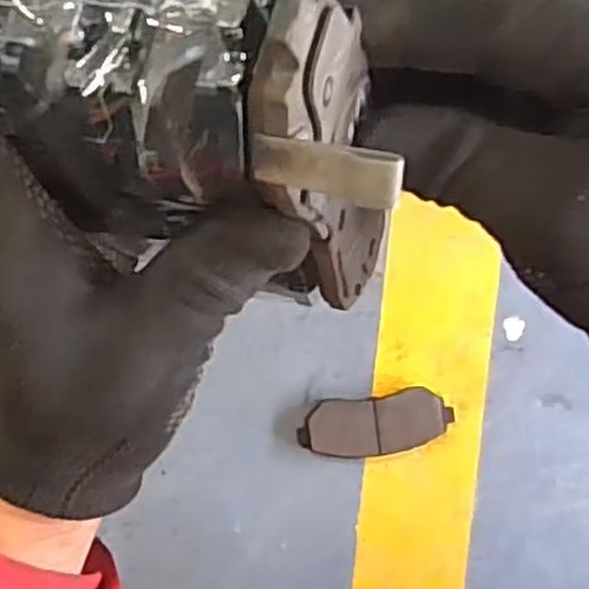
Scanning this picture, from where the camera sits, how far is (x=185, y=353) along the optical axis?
0.709ft

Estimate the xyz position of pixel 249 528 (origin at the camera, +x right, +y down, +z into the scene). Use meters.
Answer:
(-0.038, 0.200, 0.648)

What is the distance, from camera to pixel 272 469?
25.63 inches

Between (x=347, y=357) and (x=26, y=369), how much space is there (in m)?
0.482

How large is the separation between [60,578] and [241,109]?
167mm

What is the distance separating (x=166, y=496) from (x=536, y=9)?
0.526m

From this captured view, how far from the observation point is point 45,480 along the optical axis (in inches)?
8.84

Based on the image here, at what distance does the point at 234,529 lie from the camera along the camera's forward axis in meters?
0.647

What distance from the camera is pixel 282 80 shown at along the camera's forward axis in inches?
6.79

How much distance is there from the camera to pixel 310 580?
0.650 meters

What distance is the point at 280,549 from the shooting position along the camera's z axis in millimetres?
651

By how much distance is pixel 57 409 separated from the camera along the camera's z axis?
0.210m

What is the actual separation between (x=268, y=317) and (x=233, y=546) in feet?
0.644

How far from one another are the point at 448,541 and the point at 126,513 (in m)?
0.280

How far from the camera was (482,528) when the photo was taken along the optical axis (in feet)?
2.208

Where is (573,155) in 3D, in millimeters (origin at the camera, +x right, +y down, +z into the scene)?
(72, -35, 212)

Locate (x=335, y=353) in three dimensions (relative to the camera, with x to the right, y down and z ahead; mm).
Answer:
(34, 54, 673)
